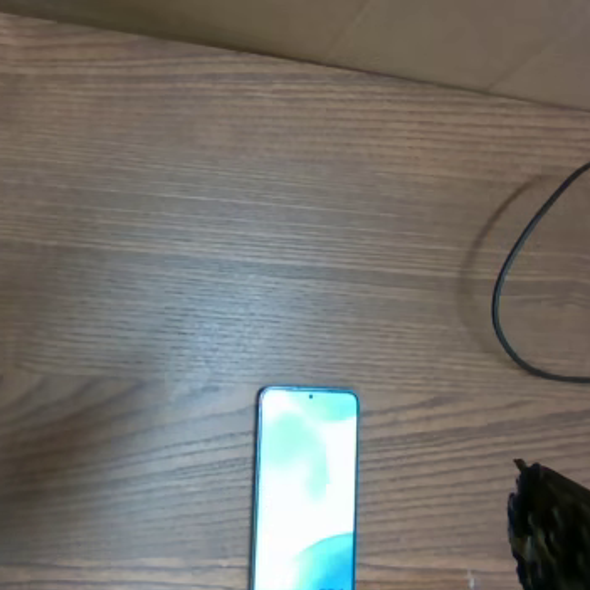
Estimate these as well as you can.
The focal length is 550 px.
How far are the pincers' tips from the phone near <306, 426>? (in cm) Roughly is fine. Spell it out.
Thirty-one centimetres
